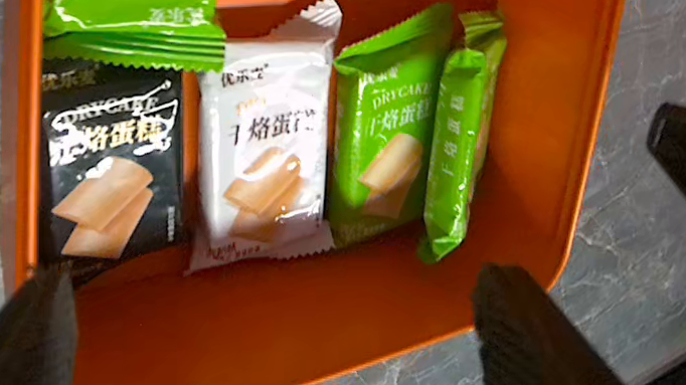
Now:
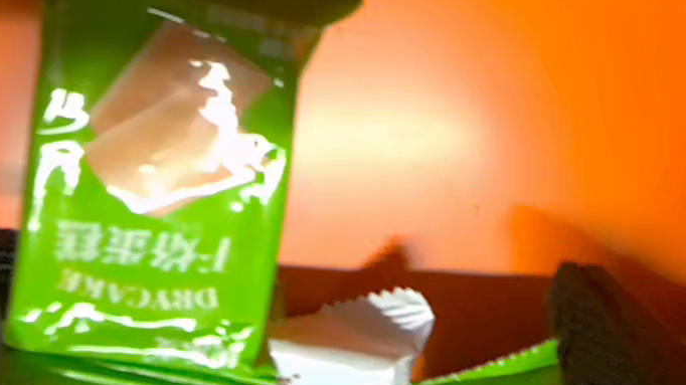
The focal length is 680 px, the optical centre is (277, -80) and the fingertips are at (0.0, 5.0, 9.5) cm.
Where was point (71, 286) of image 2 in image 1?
out of view
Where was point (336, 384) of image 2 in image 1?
[289, 65]
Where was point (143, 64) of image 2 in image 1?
out of view
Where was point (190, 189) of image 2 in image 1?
out of view
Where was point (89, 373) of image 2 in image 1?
[110, 45]
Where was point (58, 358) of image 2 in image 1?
[88, 35]
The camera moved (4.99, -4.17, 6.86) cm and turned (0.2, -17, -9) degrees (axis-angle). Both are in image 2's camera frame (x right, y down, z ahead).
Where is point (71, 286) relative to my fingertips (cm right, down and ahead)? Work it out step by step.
Match in image 1: out of view, so can't triangulate
Depth by eye ≈ 11.9 cm
Right of the camera ≈ -3.6 cm
Down from the camera ≈ 6.0 cm
Offset = (right, down, depth) − fingertips = (-3.6, 6.0, 11.9) − (0.0, 5.0, 9.5) = (-3.6, 1.0, 2.4) cm
Is that point where the fingertips would close? no
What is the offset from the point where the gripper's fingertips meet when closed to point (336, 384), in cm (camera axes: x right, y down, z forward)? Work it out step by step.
Match in image 1: (289, 65)
Lens distortion: small
Corrected for the turn = (289, 65) rotated by (-0.2, 17, 9) degrees = (472, 91)
Shift in y = 91 − 384 = -293 px
Pixels from centre = 91 − (-80) = 171 px
Depth = (focal length × move down − pixels from centre × move ahead) ÷ shift = (680 × (-4.17) − 171 × 6.86) ÷ (-293) = (-2835.6 − 1173.06) ÷ (-293) = -4008.66 ÷ (-293) = 13.7 cm
Right of the camera ≈ 1.2 cm
Down from the camera ≈ 8.8 cm
Offset = (right, down, depth) − fingertips = (1.2, 8.8, 13.7) − (0.0, 5.0, 9.5) = (1.2, 3.8, 4.2) cm
Is that point where the fingertips would close? no
